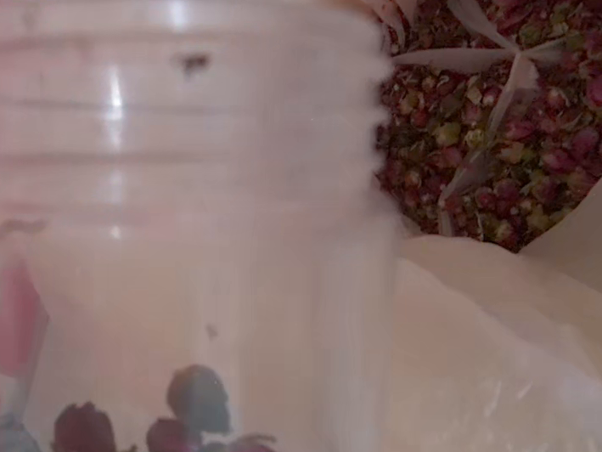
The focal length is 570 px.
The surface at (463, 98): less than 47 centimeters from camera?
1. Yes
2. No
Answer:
1
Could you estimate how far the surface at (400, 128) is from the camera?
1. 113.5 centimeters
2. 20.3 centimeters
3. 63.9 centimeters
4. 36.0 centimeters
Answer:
4
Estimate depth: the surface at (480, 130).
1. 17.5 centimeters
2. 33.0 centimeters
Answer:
2
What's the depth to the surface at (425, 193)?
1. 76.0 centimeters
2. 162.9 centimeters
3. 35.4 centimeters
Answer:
3
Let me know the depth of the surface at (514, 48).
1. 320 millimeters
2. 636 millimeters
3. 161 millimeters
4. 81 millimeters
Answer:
1
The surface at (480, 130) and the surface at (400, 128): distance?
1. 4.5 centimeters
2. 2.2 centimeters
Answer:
1
